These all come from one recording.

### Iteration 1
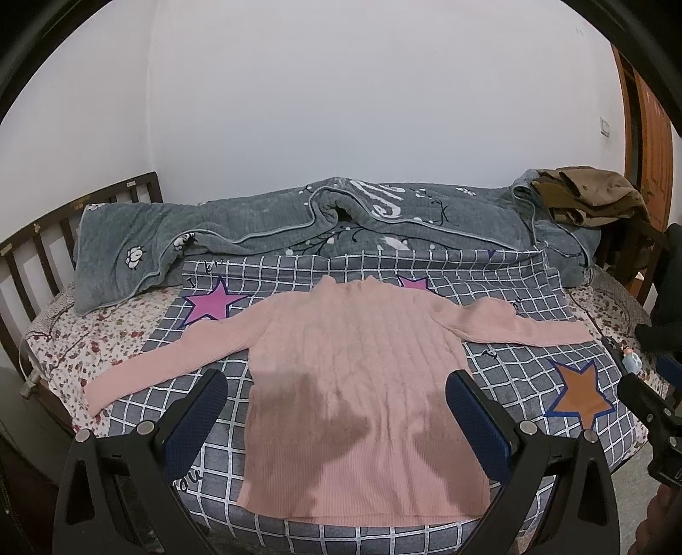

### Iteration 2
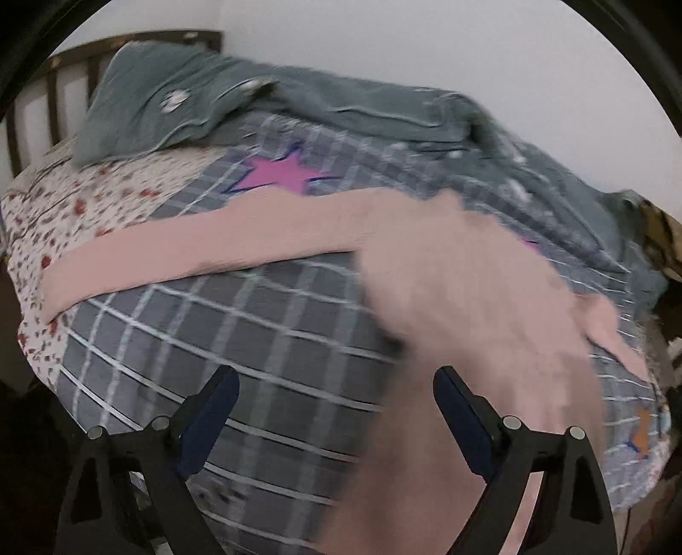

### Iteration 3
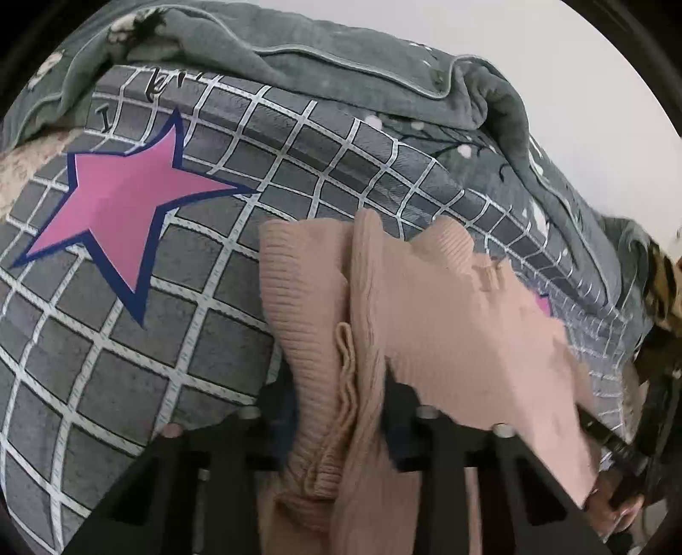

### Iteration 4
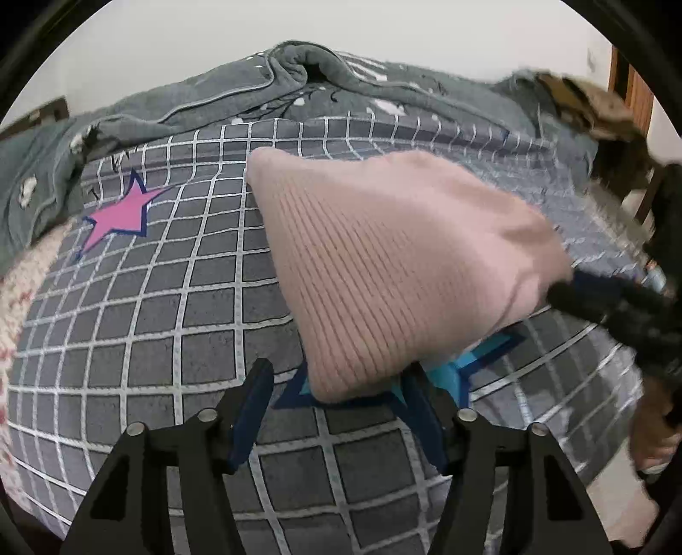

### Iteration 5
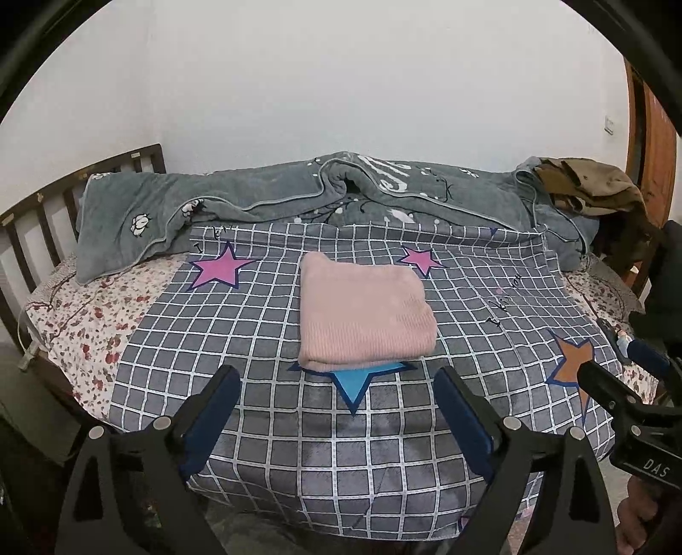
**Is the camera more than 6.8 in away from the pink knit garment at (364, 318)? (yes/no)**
Yes.

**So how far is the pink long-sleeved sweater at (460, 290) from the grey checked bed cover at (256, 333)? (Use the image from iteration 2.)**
8.0 in.

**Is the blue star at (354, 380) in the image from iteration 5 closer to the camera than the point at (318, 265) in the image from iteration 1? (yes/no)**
Yes.

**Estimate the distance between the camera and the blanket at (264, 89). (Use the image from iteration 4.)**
13.2 in.

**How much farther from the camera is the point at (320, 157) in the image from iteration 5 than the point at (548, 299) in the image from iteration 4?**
24.7 in.

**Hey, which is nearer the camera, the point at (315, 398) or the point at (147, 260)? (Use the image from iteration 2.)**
The point at (315, 398).

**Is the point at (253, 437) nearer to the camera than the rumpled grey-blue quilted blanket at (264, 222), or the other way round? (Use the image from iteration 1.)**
The point at (253, 437).

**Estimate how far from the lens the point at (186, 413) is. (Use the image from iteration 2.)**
2.8 in.

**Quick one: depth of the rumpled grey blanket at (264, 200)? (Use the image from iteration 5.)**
25.5 in.

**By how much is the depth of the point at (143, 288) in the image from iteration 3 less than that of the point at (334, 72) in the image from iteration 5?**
24.6 in.

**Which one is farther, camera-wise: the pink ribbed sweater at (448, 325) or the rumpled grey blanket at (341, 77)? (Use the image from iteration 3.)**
The rumpled grey blanket.

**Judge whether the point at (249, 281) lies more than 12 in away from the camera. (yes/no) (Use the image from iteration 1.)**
Yes.

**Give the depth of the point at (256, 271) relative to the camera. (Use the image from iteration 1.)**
24.3 in.

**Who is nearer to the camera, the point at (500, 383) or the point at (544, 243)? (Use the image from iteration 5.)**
The point at (500, 383).

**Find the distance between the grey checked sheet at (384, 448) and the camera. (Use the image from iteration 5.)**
11.1 in.

